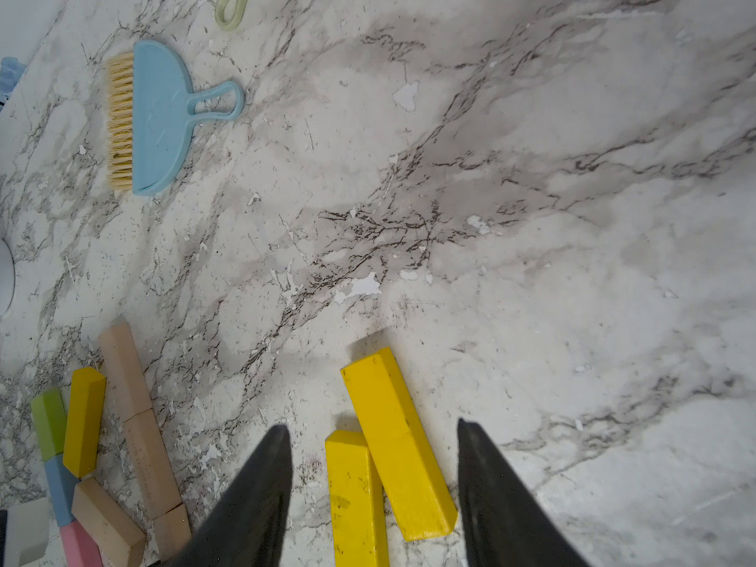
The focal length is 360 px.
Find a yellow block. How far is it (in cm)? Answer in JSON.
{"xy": [392, 426], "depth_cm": 19.9}
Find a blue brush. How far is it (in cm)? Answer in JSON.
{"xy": [152, 99], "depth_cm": 30.2}
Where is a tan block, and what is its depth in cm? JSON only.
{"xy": [123, 368], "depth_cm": 30.8}
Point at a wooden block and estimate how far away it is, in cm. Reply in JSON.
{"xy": [356, 489], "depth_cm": 20.8}
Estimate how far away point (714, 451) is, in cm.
15.0
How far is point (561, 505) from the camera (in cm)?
17.6
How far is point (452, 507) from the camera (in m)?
0.195
